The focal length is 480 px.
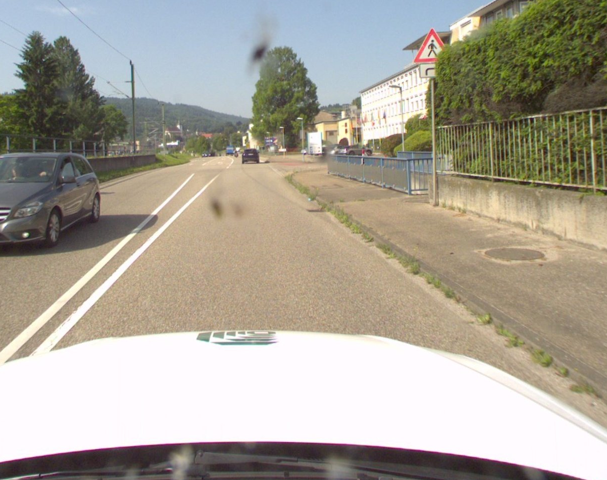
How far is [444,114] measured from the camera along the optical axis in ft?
34.7

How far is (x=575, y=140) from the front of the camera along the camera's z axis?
6.97 m

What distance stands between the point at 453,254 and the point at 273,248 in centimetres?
259

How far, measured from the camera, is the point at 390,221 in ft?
32.3

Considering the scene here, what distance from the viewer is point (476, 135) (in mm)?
9685

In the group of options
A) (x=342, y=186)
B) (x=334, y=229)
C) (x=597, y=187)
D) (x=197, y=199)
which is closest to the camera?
(x=597, y=187)

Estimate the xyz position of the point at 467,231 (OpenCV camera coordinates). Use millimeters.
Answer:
(2586, -208, 8488)

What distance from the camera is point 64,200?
26.4 feet

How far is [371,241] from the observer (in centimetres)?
837

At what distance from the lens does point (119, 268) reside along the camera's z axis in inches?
249

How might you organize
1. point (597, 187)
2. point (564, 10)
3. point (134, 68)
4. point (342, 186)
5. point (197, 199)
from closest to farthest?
point (564, 10), point (597, 187), point (197, 199), point (342, 186), point (134, 68)

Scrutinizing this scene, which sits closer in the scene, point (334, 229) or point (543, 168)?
point (543, 168)

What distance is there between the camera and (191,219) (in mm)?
10975

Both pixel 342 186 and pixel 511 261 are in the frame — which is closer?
pixel 511 261

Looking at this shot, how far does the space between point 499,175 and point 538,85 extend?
2302mm

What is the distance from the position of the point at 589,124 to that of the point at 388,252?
3.04m

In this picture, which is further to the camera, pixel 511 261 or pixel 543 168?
pixel 543 168

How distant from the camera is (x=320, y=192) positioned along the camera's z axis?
16.6 metres

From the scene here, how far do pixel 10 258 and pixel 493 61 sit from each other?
8.16m

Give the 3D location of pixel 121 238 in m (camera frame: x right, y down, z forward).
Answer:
(-3.38, -0.02, 8.64)

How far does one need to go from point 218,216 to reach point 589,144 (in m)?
7.49

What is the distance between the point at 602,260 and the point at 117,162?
99.8 ft

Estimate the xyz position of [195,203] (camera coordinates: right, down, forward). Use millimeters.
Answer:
(-3301, -1090, 14322)
